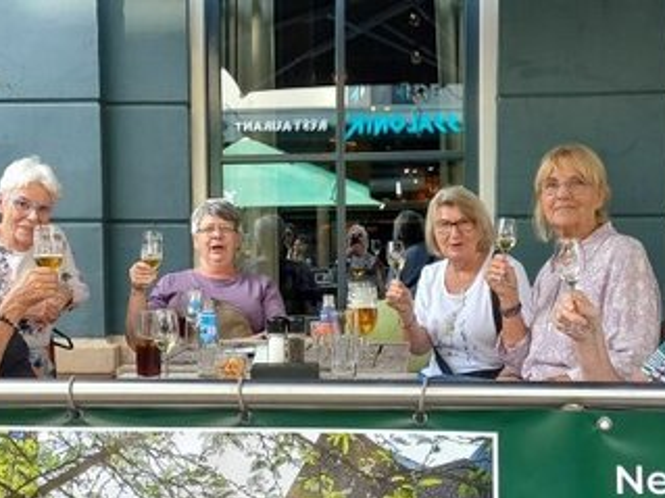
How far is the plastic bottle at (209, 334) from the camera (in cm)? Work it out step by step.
Endpoints: (207, 299), (208, 377)
Physical size ≈ 30.8 cm
Size in the image = sqrt((208 - 207)^2 + (377 - 299)^2) = 78 px
Focal length ≈ 1190 px
Distance from the camera = focal length * physical size / size in the image = 1190 * 30.8 / 78 = 469.9 cm
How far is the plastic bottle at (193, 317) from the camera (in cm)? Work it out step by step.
Endpoints: (195, 289), (191, 346)
Physical size ≈ 23.4 cm
Size in the image = sqrt((195 - 191)^2 + (346 - 289)^2) = 57 px
Distance from the camera = focal length * physical size / size in the image = 1190 * 23.4 / 57 = 488.5 cm
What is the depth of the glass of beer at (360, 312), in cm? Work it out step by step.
Endpoints: (363, 280), (360, 336)
Physical size ≈ 21.9 cm
Size in the image = sqrt((363 - 360)^2 + (336 - 280)^2) = 56 px
Distance from the camera = focal length * physical size / size in the image = 1190 * 21.9 / 56 = 465.4 cm
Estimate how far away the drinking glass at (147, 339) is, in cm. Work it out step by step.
Endpoints: (148, 310), (148, 377)
Physical size ≈ 24.8 cm
Size in the image = 377 - 310 = 67 px
Distance from the camera = focal length * physical size / size in the image = 1190 * 24.8 / 67 = 440.5 cm
